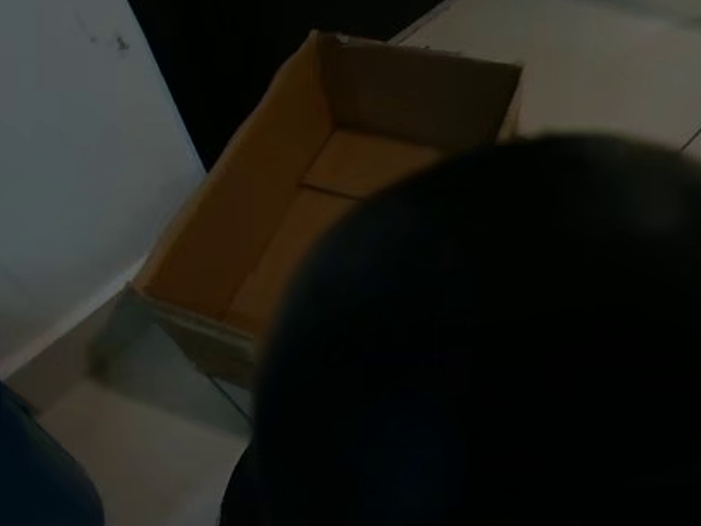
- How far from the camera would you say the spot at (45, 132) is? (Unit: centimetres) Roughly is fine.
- 67 cm
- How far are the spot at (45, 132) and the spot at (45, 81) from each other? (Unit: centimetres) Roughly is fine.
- 5 cm
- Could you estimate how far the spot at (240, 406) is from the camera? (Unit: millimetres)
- 852 mm
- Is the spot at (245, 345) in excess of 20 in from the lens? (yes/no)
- yes
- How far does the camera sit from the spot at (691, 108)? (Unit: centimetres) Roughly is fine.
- 98 cm
